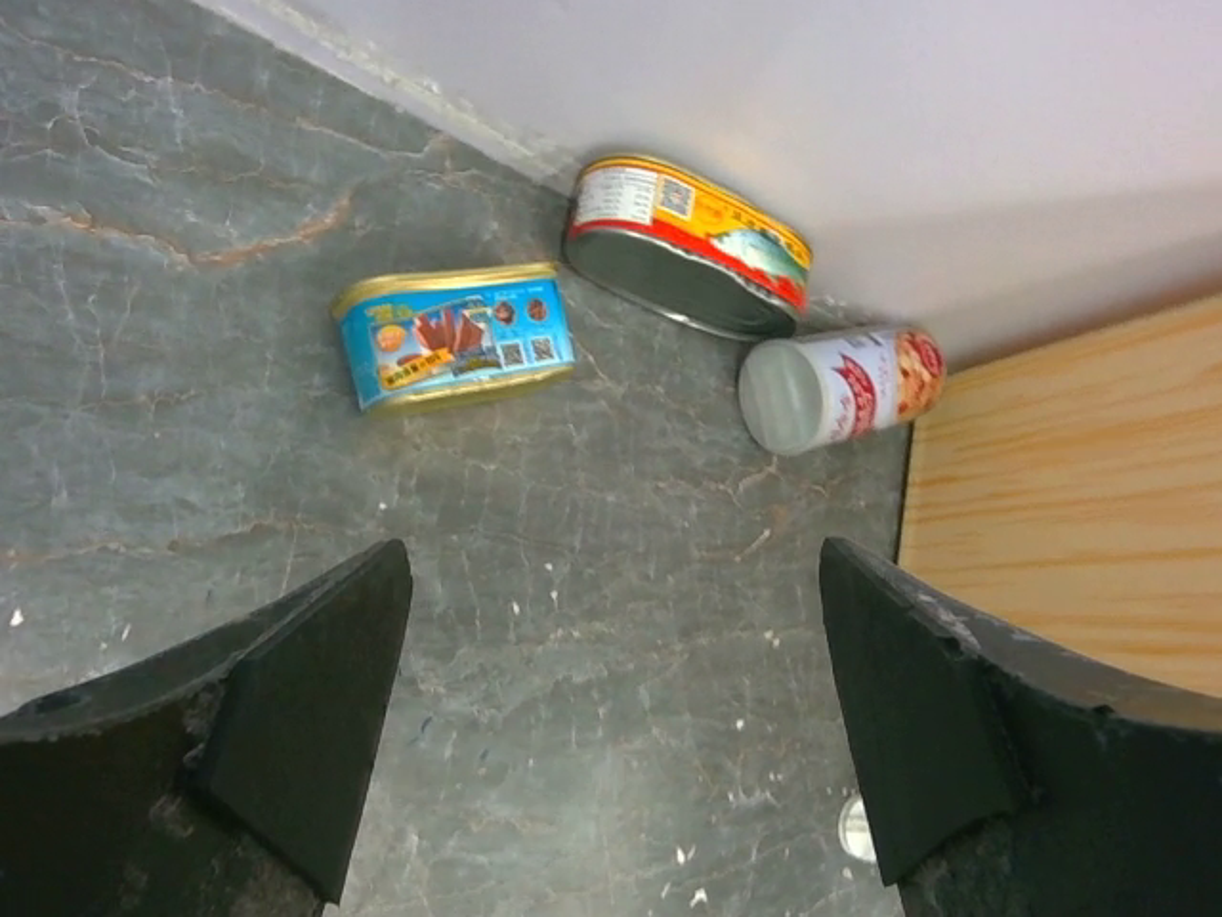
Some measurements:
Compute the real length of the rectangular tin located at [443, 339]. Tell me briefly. close to 3.7 inches
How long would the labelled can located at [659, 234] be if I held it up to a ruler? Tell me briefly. About 5.4 inches.
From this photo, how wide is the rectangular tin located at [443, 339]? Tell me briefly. About 2.2 inches across.
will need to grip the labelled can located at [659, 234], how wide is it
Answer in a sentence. That'd be about 3.0 inches.
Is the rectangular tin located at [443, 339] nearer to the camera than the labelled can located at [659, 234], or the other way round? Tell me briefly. The rectangular tin, by the look of it.
